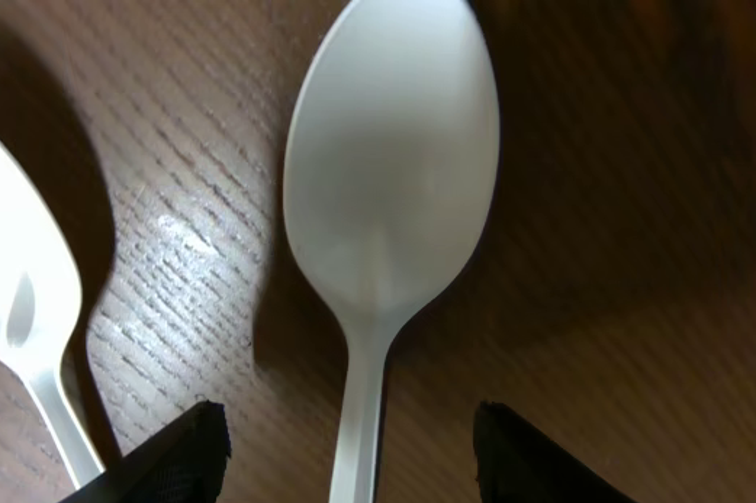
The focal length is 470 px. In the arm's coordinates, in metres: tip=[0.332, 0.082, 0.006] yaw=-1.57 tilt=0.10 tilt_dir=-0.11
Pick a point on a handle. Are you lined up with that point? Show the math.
Handle: at (359, 432)
Going straight down, the gripper lands at: (340, 377)
Gap right in the image ≈ 0.005 m
Gap up in the image ≈ -0.016 m
Image right, in the arm's axes = (cos(yaw), sin(yaw)) = (cos(-1.57), sin(-1.57)) = (0.001, -1.000)
Image up, in the arm's axes = (-sin(yaw), cos(yaw)) = (1.000, 0.001)
Move = gap right * image right + gap up * image up = 0.005 * (0.001, -1.000) + (-0.016) * (1.000, 0.001) = (-0.016, -0.005) m
Target = tip + move = (0.332, 0.082) + (-0.016, -0.005) = (0.316, 0.077) m
Distance to move = sqrt((-0.016)^2 + (-0.005)^2) = 0.017 m
Lined up (within 0.02 m)? 0.017 < 0.02, so yes
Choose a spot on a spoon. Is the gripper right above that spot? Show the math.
Spoon: at (393, 128)
Going straight down, the gripper lands at: (340, 377)
Gap right in the image ≈ 0.009 m
Gap up in the image ≈ 0.058 m
Image right, in the arm's axes = (cos(yaw), sin(yaw)) = (cos(-1.57), sin(-1.57)) = (0.001, -1.000)
Image up, in the arm's axes = (-sin(yaw), cos(yaw)) = (1.000, 0.001)
Move = gap right * image right + gap up * image up = 0.009 * (0.001, -1.000) + 0.058 * (1.000, 0.001) = (0.058, -0.009) m
Target = tip + move = (0.332, 0.082) + (0.058, -0.009) = (0.390, 0.073) m
Distance to move = sqrt(0.058^2 + (-0.009)^2) = 0.059 m
Lined up (within 0.02 m)? 0.059 >= 0.02, so no
